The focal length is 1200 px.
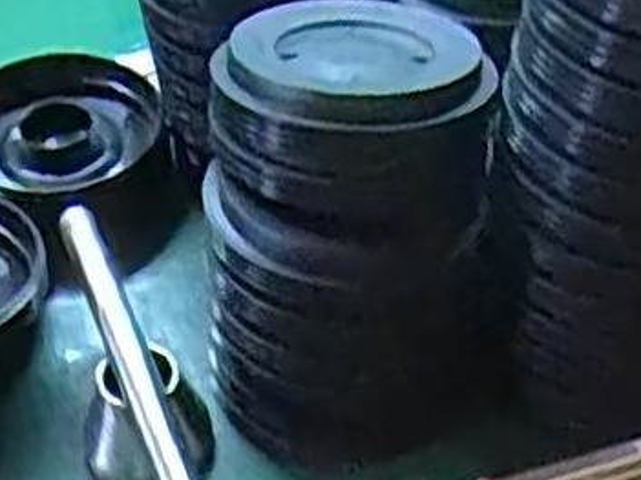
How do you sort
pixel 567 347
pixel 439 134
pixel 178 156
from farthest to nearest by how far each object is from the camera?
pixel 178 156
pixel 567 347
pixel 439 134

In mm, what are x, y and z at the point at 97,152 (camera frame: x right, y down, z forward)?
(-128, -51, 684)

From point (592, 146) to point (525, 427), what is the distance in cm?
13.9

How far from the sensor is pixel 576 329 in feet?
1.78

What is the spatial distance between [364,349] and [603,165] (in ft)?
0.43

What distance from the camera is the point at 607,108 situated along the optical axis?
0.50 m

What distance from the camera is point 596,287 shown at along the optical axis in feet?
1.75

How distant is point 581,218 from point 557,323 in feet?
0.17

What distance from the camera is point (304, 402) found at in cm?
55.6

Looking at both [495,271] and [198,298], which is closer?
[495,271]

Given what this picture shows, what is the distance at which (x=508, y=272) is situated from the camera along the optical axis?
53.2 cm

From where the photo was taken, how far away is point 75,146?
67.9 centimetres

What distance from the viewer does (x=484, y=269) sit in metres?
0.53

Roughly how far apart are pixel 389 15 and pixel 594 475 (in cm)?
23.7

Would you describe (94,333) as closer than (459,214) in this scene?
No

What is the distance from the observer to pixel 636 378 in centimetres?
58.8

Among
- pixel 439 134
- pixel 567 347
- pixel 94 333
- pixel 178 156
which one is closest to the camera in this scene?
pixel 439 134

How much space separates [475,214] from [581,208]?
0.04 metres

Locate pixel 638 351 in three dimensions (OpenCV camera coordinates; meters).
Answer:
(0.148, 0.052, 0.572)

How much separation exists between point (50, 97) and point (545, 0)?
308 millimetres

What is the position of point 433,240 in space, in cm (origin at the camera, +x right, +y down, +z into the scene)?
(4.8, 0.0, 52.0)

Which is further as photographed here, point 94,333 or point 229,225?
point 94,333

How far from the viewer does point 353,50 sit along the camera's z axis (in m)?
0.54
